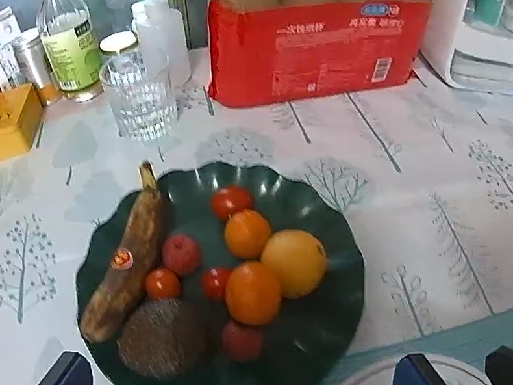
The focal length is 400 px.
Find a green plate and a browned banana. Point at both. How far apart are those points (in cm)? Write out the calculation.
Green plate: pixel (310, 335), depth ≈ 30.6 cm
Browned banana: pixel (119, 291), depth ≈ 30.1 cm
Difference across the image ≈ 15.3 cm
Depth difference = 30.6 − 30.1 = 0.5 cm
Straight-line distance = √(difference across the image² + depth difference²) = √(15.3² + 0.5²) = 15.3 cm
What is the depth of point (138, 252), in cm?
32.4
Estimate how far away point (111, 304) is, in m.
0.292
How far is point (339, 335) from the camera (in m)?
0.293
